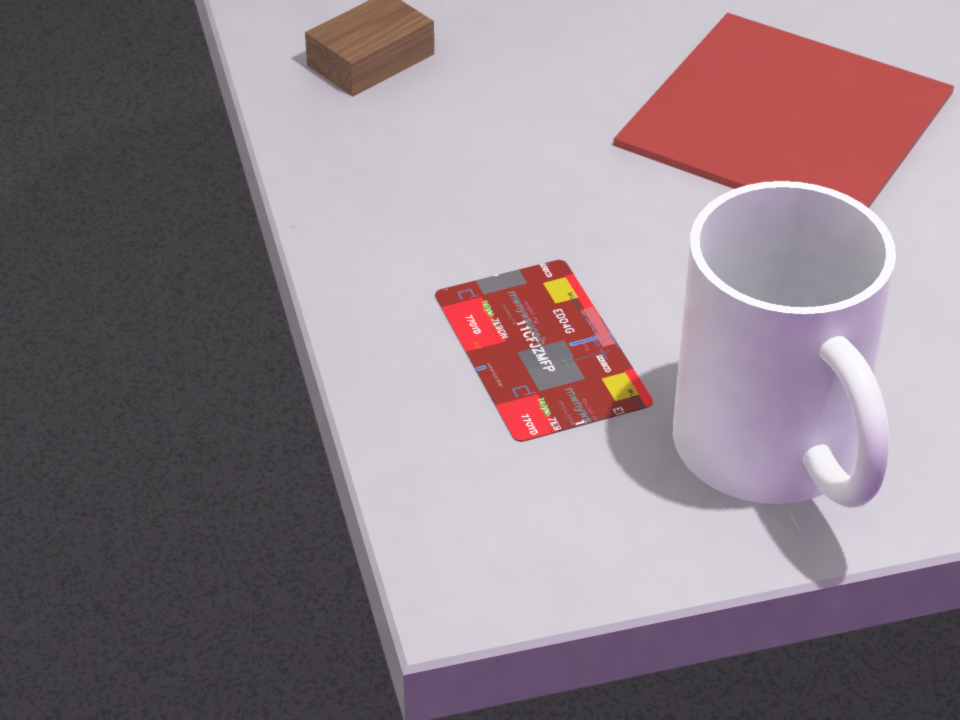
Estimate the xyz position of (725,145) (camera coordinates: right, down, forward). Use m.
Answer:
(0.100, -0.088, 0.860)

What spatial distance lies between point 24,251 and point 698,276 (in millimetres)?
1379

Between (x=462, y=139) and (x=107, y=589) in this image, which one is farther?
(x=107, y=589)

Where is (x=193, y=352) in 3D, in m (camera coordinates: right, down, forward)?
(-0.254, -0.007, 1.863)

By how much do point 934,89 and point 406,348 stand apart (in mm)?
270

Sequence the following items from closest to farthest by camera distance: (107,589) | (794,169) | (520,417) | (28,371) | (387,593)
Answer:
(387,593) < (520,417) < (794,169) < (107,589) < (28,371)

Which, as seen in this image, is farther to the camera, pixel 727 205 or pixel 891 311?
pixel 891 311

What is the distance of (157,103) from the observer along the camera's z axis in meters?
2.13

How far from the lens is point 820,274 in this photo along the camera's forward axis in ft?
2.38

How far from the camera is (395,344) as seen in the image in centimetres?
77.8

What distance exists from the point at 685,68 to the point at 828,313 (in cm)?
26.3

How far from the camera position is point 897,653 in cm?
161.9

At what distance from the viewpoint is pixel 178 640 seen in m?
1.63

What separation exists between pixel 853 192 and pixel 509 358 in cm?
16.7

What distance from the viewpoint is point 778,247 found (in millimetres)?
724

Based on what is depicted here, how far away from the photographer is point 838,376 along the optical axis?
2.176ft

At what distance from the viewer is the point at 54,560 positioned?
1.69 meters
